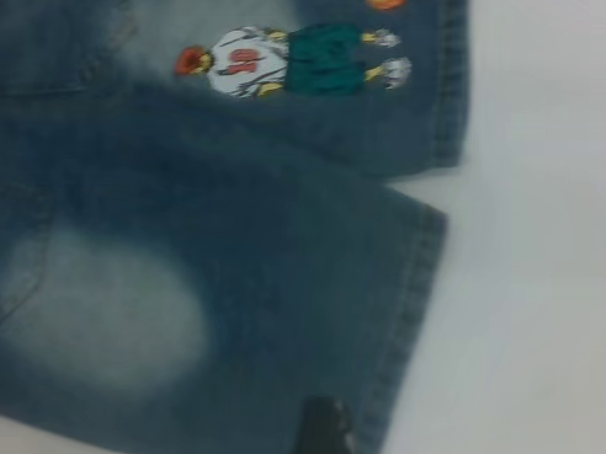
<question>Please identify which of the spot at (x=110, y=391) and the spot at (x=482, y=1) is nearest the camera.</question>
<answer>The spot at (x=110, y=391) is nearer the lens.</answer>
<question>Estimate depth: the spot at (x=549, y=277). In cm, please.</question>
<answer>Approximately 44 cm.</answer>
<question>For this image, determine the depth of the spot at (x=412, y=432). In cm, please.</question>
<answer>About 42 cm from the camera.</answer>
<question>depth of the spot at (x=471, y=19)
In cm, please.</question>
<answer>I'd estimate 53 cm.</answer>
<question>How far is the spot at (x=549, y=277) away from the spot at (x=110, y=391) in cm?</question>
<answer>roughly 27 cm</answer>
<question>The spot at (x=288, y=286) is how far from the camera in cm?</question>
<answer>About 47 cm from the camera.</answer>
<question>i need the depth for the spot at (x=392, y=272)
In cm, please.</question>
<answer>About 47 cm.</answer>
